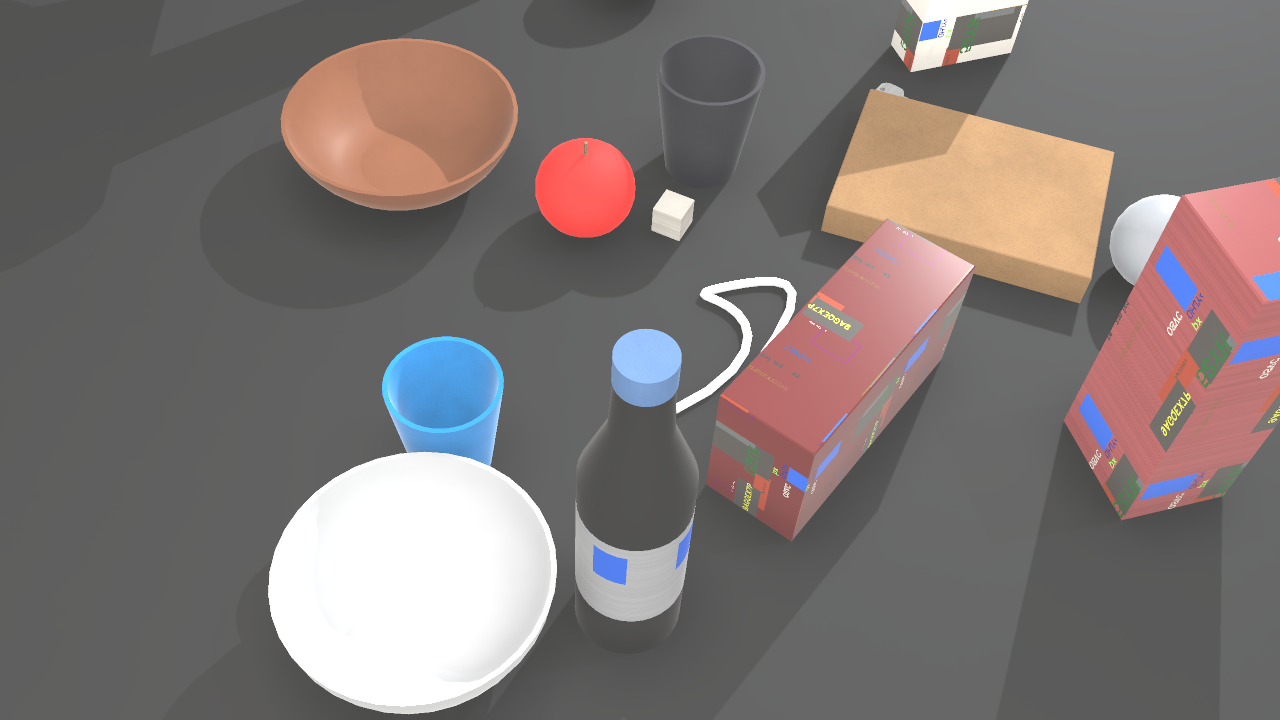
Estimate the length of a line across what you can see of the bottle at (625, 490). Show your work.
True size ≈ 5.8 cm
Opposite edges: (576, 490), (696, 492)
Apparent size = √((696 − 576)² + (492 − 490)²) = 120 px
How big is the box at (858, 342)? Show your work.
True size ≈ 20.1 cm
Opposite edges: (729, 499), (938, 246)
Apparent size = √((938 − 729)² + (499 − 246)²) = 328 px
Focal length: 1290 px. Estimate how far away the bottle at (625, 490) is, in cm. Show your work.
Depth = focal length × true size / apparent size = 1290 × 5.8 / 120 = 62.4 cm
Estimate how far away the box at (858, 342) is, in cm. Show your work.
Depth = focal length × true size / apparent size = 1290 × 20.1 / 328 = 79.1 cm
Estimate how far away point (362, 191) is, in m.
0.859
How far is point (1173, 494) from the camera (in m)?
0.776
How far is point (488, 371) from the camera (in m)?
0.753
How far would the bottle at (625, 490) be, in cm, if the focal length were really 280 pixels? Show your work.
Depth = focal length × true size / apparent size = 280 × 5.8 / 120 = 13.5 cm
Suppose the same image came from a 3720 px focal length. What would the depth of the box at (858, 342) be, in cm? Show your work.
Depth = focal length × true size / apparent size = 3720 × 20.1 / 328 = 228.0 cm
